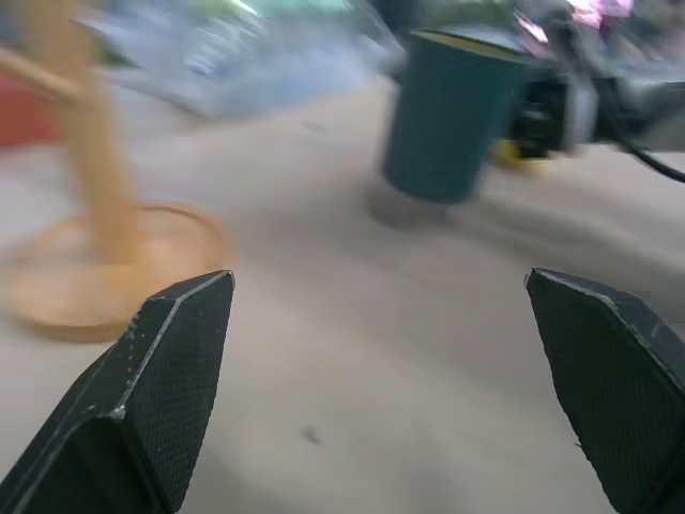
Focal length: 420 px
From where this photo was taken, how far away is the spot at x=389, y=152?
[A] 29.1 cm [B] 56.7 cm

[A]

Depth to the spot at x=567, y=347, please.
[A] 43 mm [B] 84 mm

[B]

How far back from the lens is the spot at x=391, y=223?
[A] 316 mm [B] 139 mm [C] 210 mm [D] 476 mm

[A]

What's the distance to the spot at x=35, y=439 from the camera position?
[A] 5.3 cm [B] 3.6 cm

[A]

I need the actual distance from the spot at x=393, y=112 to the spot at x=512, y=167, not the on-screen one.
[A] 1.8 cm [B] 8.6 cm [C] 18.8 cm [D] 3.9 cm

[C]

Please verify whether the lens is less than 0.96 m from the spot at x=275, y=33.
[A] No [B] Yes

[B]

